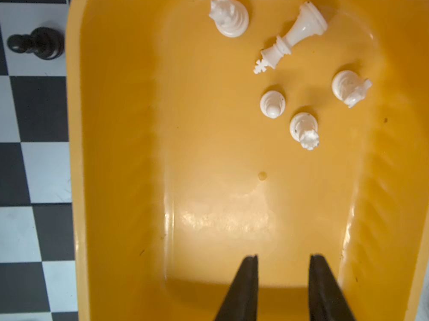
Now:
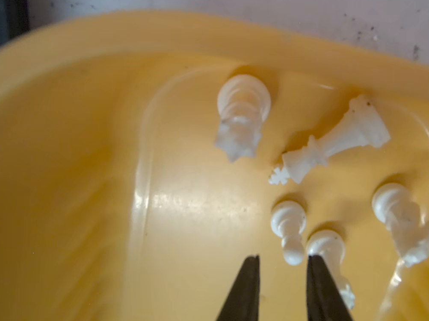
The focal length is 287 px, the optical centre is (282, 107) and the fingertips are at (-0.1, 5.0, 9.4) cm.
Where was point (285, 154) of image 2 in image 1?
[262, 51]
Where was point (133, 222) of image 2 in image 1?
[168, 116]
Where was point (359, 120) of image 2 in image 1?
[306, 15]
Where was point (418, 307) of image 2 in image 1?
[379, 165]
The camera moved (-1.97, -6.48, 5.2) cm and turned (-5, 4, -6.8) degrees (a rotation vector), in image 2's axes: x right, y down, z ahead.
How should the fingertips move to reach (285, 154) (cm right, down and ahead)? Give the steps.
Match in image 1: (262, 51)
Lens distortion: small
Corrected for the turn = (262, 51) rotated by (5, -4, 6.8) degrees = (250, 21)
Shift in y = 21 - 154 = -133 px
Pixels from centre = 21 - 107 = -86 px
Depth = (focal length * move down - pixels from centre * move ahead) / shift = (287 * (-6.48) - (-86) * 5.2) / (-133) = (-1859.76 - (-447.2)) / (-133) = -1412.56 / (-133) = 10.6 cm
Right of the camera = (x - centre x) * depth / focal length = (285 - 282) * 10.6 / 287 = 0.1 cm
Down from the camera = (y - centre y) * depth / focal length = (154 - 107) * 10.6 / 287 = 1.7 cm
Offset = (right, down, depth) - fingertips = (0.1, 1.7, 10.6) - (-0.1, 5.0, 9.4) = (0.2, -3.3, 1.2) cm
Would the fingertips close on that exact spot? no
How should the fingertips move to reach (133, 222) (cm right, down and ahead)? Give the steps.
Match in image 1: (168, 116)
Lens distortion: small
Corrected for the turn = (168, 116) rotated by (5, -4, 6.8) degrees = (145, 76)
Shift in y = 76 - 222 = -146 px
Pixels from centre = 76 - 107 = -31 px
Depth = (focal length * move down - pixels from centre * move ahead) / shift = (287 * (-6.48) - (-31) * 5.2) / (-146) = (-1859.76 - (-161.2)) / (-146) = -1698.56 / (-146) = 11.6 cm
Right of the camera: about -6.0 cm
Down from the camera: about 4.3 cm
Offset = (right, down, depth) - fingertips = (-6.0, 4.3, 11.6) - (-0.1, 5.0, 9.4) = (-5.9, -0.7, 2.2) cm
Would the fingertips close on that exact spot? no
